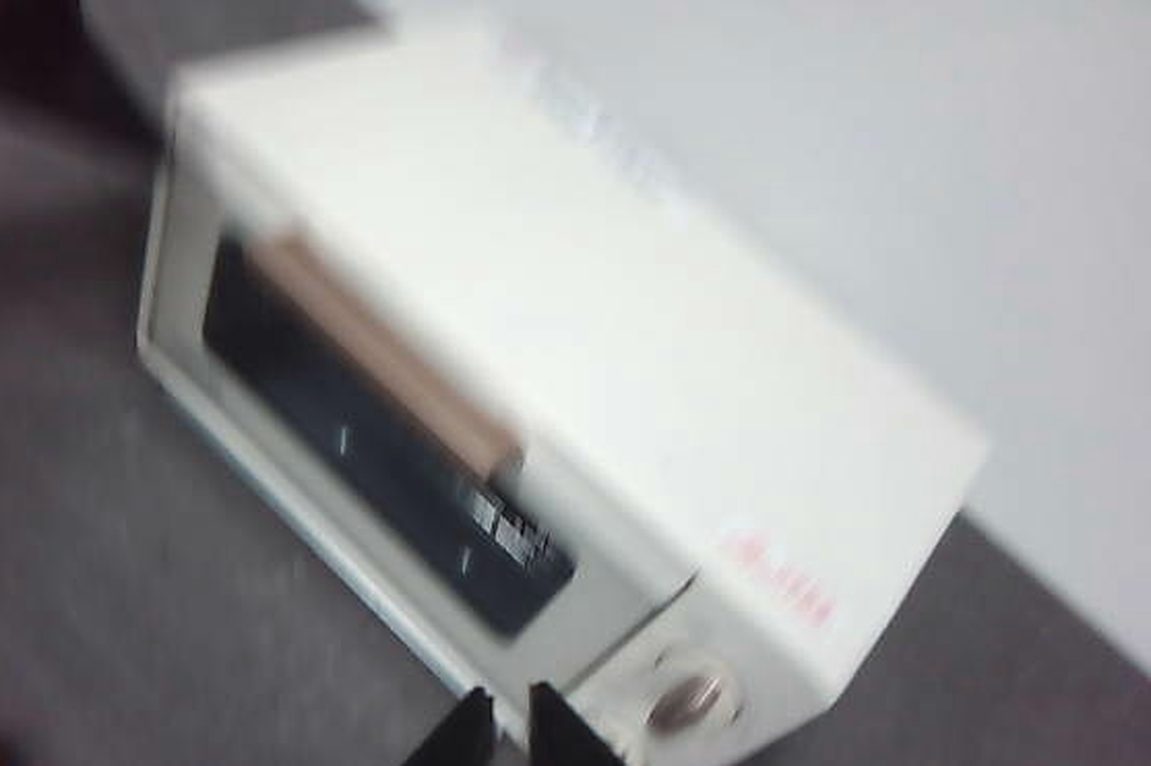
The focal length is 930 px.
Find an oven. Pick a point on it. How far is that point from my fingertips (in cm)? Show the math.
Where the fingertips would meet: pixel (513, 716), depth ≈ 12.3 cm
Oven: pixel (656, 372), depth ≈ 38.9 cm
Ahead = object depth - fingertip depth = 38.9 - 12.3 = 26.6 cm
Right of the fingertips ≈ 6.2 cm
Down from the fingertips ≈ -8.0 cm
Total distance = √(ahead² + right² + down²) = √(26.6² + 6.2² + (-8.0)²) = 28.5 cm
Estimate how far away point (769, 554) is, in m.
0.353
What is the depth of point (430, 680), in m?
0.497
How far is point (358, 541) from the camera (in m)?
0.474
